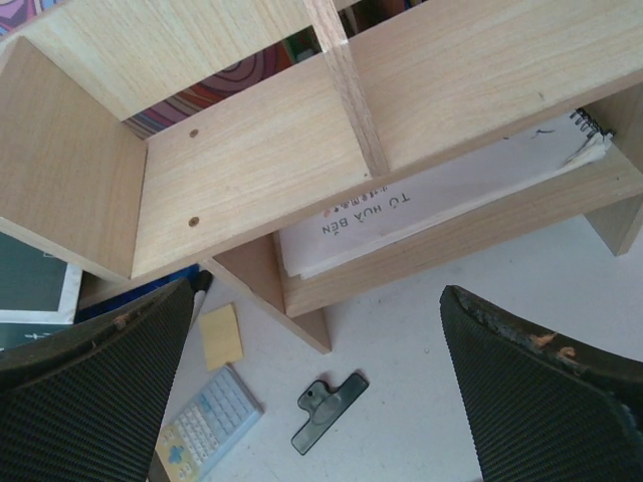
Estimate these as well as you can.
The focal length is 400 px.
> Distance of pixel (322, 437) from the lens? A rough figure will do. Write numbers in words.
forty-two centimetres
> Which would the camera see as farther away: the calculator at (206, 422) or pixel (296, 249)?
the calculator at (206, 422)
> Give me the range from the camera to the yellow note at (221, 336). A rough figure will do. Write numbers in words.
fifty-two centimetres
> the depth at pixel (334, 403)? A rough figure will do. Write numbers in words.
forty-two centimetres
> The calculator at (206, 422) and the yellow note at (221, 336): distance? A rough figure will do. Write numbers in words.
ten centimetres
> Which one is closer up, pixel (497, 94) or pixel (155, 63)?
pixel (497, 94)
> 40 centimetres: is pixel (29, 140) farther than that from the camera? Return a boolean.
false
